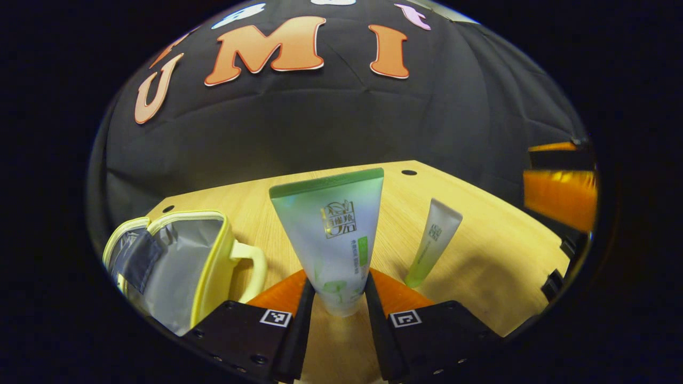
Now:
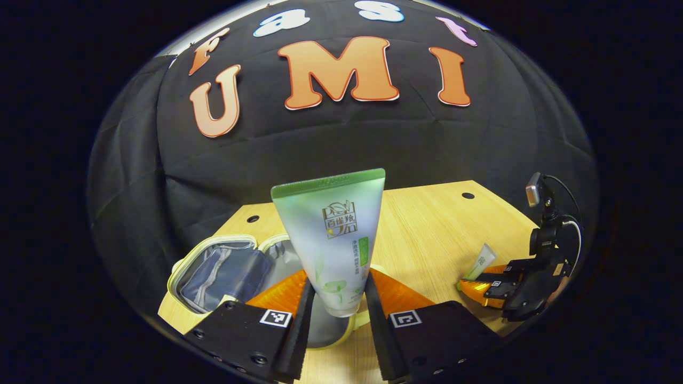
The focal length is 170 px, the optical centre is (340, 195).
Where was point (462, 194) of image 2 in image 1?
[402, 171]
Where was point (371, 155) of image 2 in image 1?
[291, 129]
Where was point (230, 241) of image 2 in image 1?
[136, 228]
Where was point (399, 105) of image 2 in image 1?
[323, 75]
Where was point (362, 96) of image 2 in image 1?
[281, 67]
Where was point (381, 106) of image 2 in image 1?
[302, 75]
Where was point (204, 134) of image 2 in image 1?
[136, 121]
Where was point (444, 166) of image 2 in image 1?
[378, 142]
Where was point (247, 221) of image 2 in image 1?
[163, 211]
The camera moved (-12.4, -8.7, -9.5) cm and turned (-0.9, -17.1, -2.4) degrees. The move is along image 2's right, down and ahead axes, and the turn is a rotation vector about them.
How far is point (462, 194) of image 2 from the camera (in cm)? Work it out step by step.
Match in image 1: (402, 171)
Lens distortion: too large to triangulate
Estimated depth ≈ 59.7 cm
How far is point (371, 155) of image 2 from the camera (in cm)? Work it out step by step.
Match in image 1: (291, 129)
Lens distortion: too large to triangulate
Estimated depth ≈ 63.0 cm
